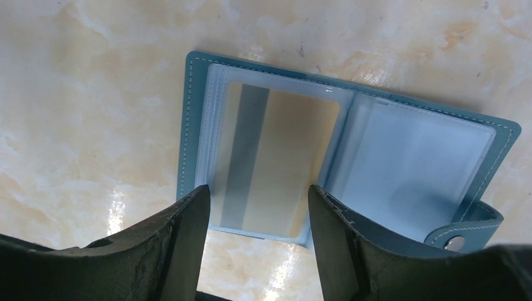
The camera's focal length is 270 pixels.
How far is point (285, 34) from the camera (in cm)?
12.9
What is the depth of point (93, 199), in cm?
17.1
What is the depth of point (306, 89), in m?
0.131
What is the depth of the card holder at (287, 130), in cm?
14.0
